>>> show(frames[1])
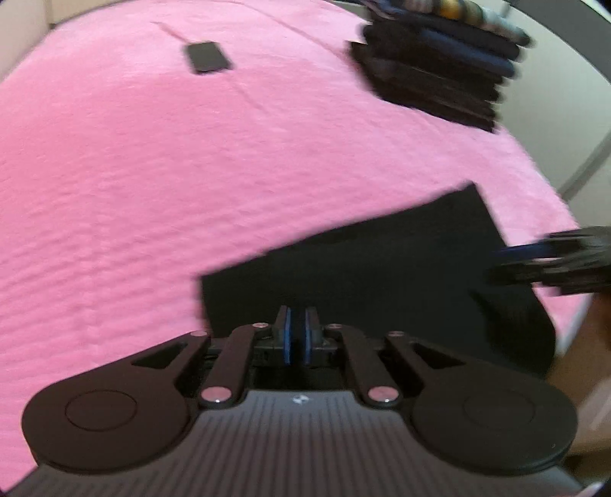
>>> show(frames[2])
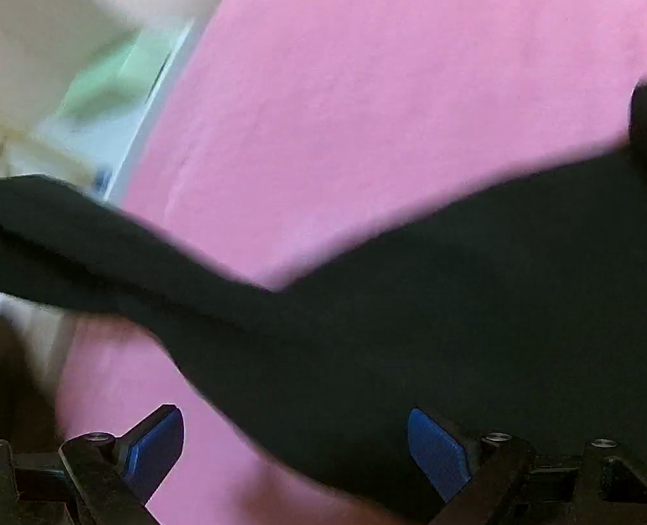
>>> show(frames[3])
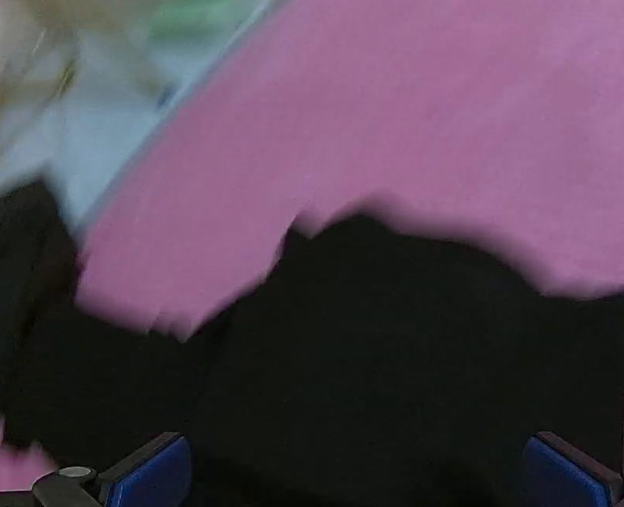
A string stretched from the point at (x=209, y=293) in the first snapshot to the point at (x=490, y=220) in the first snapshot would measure 38.4 centimeters.
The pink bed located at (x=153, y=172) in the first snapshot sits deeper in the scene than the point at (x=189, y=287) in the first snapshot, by 5.1 centimeters.
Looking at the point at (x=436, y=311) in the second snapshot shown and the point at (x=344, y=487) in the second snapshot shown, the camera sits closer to the point at (x=344, y=487) in the second snapshot shown.
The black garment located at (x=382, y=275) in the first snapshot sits 26.3 centimeters from the camera.
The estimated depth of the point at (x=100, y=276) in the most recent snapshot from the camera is 61.4 centimeters.
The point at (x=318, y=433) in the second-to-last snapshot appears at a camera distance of 17.0 centimeters.
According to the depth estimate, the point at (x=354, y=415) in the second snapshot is 16.7 centimeters from the camera.
